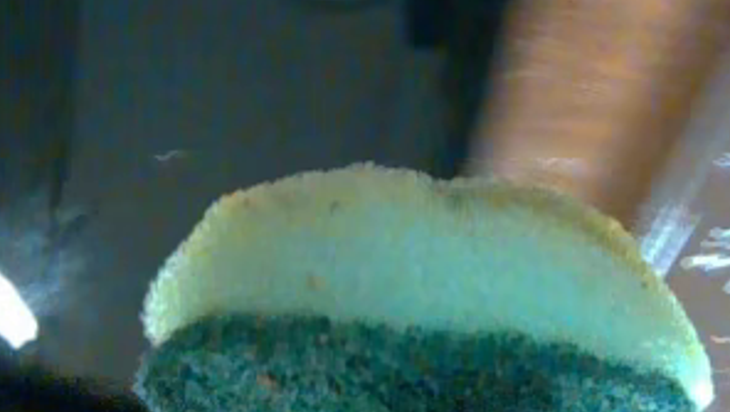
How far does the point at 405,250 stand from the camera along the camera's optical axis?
0.077 m

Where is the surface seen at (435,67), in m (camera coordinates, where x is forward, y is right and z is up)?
(0.237, 0.021, 0.041)

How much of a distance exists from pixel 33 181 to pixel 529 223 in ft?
0.750

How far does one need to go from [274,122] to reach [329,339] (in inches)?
7.17

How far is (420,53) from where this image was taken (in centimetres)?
23.6

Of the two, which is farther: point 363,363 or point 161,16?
point 161,16

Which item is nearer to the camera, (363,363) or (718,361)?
(363,363)

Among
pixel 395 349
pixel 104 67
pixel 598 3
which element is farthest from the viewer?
pixel 104 67

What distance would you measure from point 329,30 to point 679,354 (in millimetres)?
176

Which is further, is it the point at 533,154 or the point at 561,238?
the point at 533,154

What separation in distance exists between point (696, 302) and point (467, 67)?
0.354ft

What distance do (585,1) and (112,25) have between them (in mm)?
140

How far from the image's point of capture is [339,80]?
0.242 metres

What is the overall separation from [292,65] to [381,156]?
0.039 m

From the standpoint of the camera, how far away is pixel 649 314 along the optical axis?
8.0 cm

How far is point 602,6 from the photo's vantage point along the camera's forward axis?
0.734ft

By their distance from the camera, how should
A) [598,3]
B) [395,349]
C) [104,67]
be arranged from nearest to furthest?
1. [395,349]
2. [598,3]
3. [104,67]

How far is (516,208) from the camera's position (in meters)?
0.081

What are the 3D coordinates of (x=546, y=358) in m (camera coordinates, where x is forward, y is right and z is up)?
(0.074, 0.017, -0.014)

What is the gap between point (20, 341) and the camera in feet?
0.976

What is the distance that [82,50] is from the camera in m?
0.250

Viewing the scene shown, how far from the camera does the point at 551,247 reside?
78mm

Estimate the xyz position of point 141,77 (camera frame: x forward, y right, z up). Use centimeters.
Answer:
(25.1, -6.8, 3.9)
